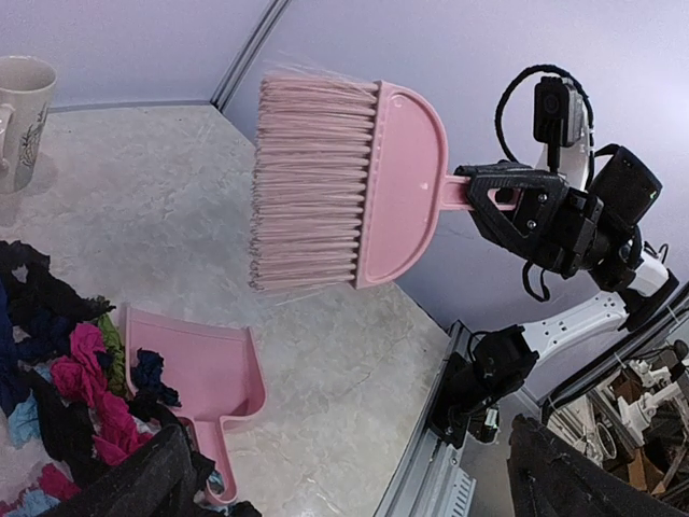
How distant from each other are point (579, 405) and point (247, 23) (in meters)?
1.265

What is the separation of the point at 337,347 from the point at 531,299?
16.80 inches

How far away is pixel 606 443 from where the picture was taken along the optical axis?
713mm

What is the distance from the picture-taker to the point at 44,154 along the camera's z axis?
0.384 meters

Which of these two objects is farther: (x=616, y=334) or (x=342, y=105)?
(x=616, y=334)

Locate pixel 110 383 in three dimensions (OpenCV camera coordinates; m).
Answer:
(-0.198, 0.105, 0.266)

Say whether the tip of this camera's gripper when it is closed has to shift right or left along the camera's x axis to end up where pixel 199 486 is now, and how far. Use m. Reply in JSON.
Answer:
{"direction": "left", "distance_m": 0.107}

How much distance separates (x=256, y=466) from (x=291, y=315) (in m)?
0.214

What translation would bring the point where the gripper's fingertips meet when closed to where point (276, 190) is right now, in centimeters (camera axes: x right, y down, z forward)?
(-3.5, -8.5, 8.9)

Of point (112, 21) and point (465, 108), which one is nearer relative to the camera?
point (112, 21)

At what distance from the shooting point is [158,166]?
52.1 centimetres

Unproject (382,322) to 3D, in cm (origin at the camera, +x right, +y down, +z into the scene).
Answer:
(5.9, 10.1, 60.2)

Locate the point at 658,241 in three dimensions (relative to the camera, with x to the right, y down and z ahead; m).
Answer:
(0.584, -0.032, 0.542)

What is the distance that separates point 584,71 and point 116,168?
0.765 m

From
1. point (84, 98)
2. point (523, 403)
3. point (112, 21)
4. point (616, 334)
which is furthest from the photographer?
point (523, 403)

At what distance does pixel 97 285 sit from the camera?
0.336 meters

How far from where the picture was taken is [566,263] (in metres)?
0.246

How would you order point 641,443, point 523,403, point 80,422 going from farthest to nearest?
1. point 641,443
2. point 523,403
3. point 80,422

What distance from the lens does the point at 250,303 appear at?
18.09 inches

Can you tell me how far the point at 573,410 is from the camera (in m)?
0.825

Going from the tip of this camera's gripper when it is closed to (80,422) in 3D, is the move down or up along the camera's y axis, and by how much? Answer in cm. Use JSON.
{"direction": "down", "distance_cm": 6.6}

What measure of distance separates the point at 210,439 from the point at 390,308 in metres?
0.412

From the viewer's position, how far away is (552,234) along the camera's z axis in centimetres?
25.3

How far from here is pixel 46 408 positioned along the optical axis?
20.0cm

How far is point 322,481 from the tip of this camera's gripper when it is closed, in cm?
30.6

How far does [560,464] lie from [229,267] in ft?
1.505
